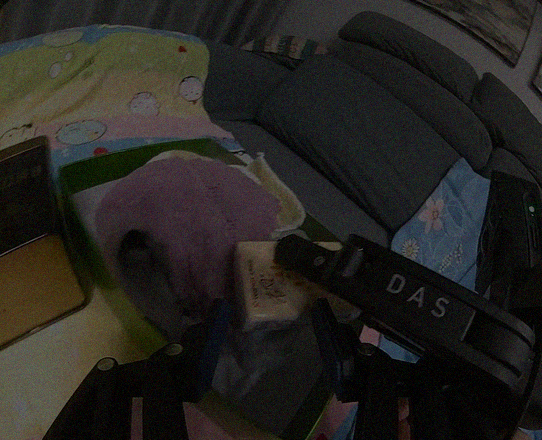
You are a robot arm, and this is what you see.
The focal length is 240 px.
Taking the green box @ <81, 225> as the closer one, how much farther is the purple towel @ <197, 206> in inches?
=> ~1.9 inches
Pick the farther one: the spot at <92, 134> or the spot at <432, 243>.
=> the spot at <432, 243>
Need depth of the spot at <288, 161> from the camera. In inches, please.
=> ~23.1 inches
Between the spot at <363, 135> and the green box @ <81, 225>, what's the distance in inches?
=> ~24.6 inches
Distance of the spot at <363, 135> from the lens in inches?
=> ~22.5 inches
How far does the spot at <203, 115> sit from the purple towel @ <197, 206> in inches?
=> ~18.0 inches
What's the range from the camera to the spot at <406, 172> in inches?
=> ~20.6 inches
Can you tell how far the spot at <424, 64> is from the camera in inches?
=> ~22.4 inches
